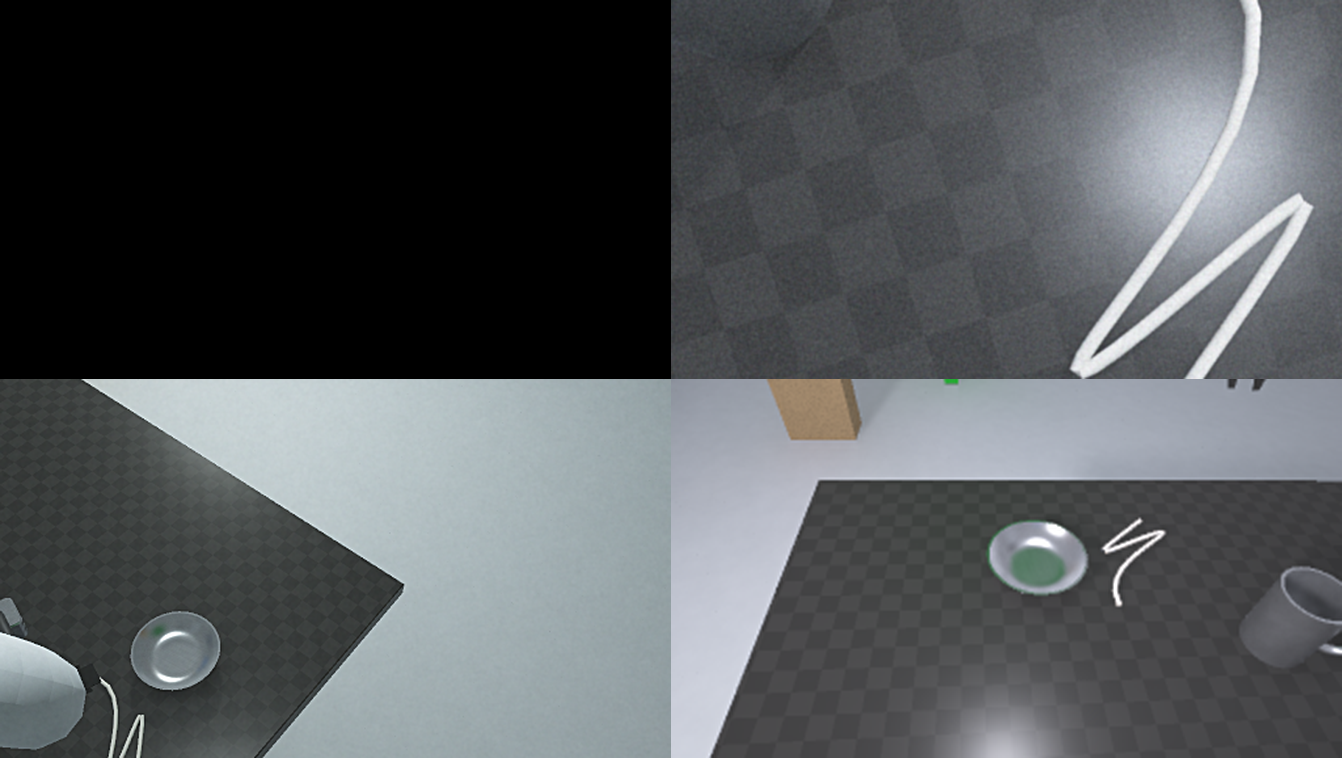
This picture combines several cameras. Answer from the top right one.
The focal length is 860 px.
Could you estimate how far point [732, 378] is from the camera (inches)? 12.4in
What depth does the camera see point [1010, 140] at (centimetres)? 30.7cm
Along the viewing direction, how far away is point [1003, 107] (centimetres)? 30.8cm
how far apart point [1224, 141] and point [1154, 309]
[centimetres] 6.3cm
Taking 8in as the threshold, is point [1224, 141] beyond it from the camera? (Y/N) Y
